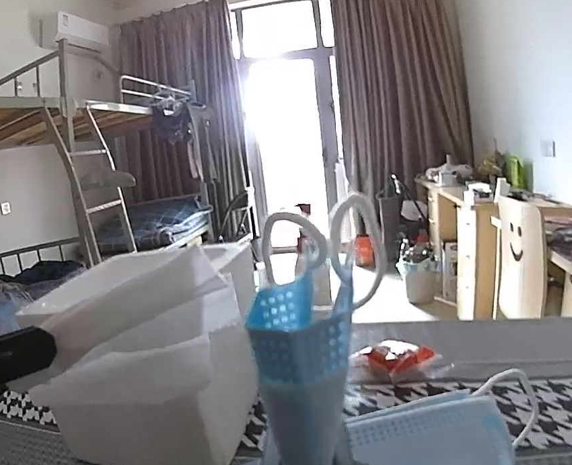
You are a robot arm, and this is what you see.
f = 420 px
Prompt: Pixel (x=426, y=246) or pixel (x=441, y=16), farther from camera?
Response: pixel (x=441, y=16)

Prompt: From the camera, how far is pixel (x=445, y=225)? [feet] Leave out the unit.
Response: 8.4

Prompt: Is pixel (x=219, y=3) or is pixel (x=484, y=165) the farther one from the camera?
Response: pixel (x=219, y=3)

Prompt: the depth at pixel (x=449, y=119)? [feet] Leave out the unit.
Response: 11.4

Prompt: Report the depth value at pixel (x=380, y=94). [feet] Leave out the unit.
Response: 11.7

